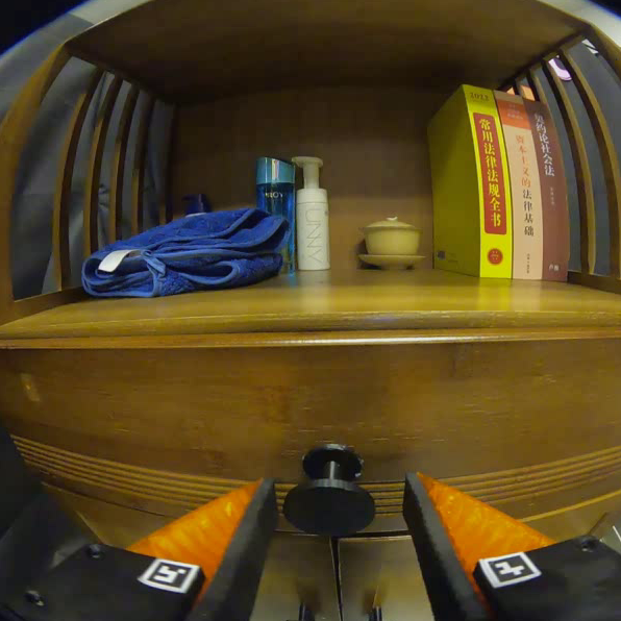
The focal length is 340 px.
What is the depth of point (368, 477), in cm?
16.0
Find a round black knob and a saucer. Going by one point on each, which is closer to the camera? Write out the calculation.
Round black knob: at (324, 493), depth ≈ 12.4 cm
Saucer: at (389, 261), depth ≈ 39.9 cm
Comparison: 12.4 < 39.9
Closer: round black knob
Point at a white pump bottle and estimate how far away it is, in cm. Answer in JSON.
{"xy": [311, 198], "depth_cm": 40.2}
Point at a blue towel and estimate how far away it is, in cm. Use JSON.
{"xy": [213, 250], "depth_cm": 22.8}
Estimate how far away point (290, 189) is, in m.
0.388
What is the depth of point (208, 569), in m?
0.071
